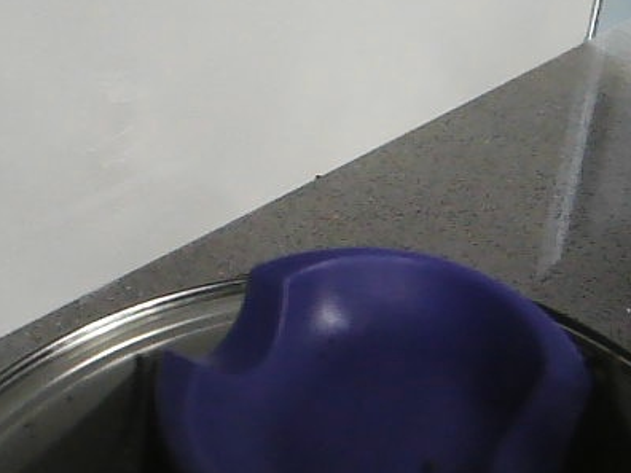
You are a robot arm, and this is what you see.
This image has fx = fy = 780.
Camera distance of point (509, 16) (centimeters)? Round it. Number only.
61

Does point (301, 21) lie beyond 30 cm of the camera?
Yes.

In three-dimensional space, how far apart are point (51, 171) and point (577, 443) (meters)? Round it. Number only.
0.31

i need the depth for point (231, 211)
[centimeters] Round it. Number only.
48

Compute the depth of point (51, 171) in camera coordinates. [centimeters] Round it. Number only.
37

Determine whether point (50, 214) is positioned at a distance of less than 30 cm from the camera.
No.

